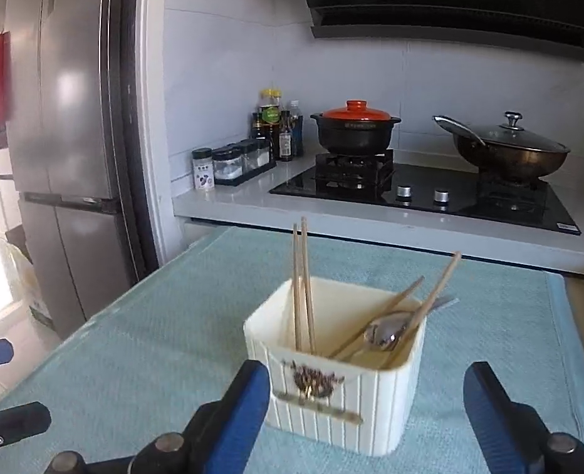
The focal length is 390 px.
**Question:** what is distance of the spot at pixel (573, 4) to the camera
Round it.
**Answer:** 0.70 m.

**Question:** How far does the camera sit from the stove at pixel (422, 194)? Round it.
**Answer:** 0.90 m.

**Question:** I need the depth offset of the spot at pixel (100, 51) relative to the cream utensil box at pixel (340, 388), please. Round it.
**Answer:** 0.55 m.

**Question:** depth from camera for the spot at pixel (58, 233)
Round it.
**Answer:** 1.27 m.

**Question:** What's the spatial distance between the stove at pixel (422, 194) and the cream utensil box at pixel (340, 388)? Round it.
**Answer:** 0.69 m.

